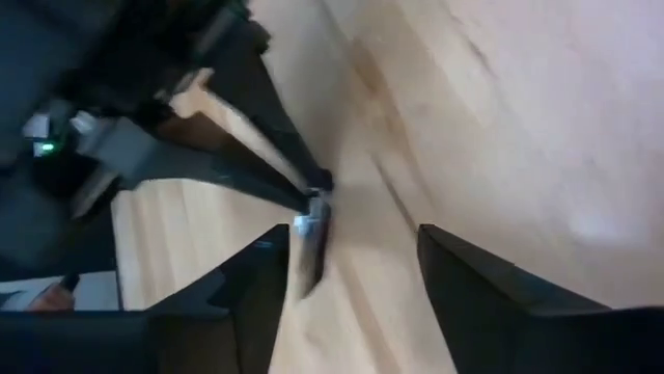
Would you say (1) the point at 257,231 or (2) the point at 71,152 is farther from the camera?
(1) the point at 257,231

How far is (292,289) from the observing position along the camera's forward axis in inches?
7.24

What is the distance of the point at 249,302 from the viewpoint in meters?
0.064

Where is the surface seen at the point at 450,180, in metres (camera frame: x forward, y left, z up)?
(0.126, -0.045, 0.002)

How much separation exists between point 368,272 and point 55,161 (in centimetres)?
13.1

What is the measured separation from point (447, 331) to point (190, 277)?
23.3 cm

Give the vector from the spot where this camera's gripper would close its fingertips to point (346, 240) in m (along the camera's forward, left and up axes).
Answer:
(0.051, 0.003, -0.008)

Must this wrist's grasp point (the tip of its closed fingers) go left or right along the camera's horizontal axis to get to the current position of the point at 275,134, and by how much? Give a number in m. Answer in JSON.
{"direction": "left", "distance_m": 0.035}

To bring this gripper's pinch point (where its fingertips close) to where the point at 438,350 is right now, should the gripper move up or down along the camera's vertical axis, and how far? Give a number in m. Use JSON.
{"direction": "down", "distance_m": 0.043}

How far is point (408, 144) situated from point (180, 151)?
0.302ft

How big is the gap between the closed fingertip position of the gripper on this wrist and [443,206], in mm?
39

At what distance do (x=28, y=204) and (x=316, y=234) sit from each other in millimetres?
117

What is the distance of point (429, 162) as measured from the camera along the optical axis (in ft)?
0.435

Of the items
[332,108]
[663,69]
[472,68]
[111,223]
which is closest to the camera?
[663,69]

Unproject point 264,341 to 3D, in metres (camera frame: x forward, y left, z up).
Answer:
(0.076, 0.015, -0.035)

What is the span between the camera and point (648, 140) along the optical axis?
0.089 m

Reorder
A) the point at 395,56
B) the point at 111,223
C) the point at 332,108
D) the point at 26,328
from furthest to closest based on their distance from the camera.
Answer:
the point at 111,223
the point at 332,108
the point at 395,56
the point at 26,328

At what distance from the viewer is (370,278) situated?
0.488ft

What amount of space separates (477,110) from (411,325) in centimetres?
8.6

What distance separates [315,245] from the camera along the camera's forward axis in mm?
170

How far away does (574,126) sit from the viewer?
100 mm

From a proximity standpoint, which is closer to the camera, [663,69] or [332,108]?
[663,69]

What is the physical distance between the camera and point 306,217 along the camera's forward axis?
17.4cm

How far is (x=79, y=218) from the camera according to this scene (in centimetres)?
13.4

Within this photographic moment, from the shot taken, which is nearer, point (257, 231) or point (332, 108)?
point (332, 108)

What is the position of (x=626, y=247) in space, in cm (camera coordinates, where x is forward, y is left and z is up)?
(9.1, -8.0, -1.7)

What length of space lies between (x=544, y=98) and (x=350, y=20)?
9.9cm
